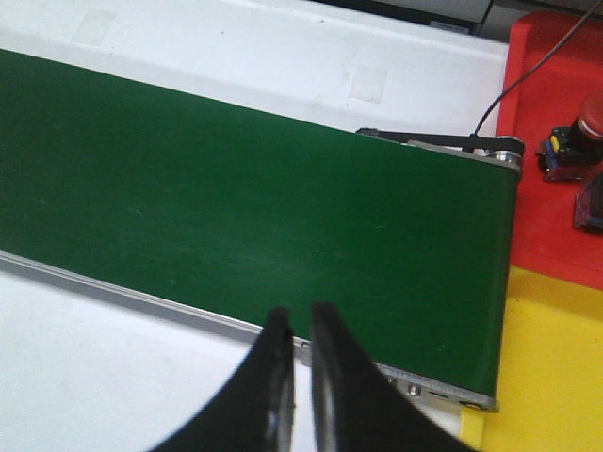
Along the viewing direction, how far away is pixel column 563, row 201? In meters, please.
0.377 meters from the camera.
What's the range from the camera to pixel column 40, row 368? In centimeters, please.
Its depth is about 32.4 centimeters.
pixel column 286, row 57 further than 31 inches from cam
Nope
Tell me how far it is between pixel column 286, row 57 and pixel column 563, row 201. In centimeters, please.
The distance is about 27.3 centimeters.
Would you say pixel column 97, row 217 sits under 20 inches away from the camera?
Yep
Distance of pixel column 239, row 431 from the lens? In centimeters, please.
About 6.4 centimeters from the camera.
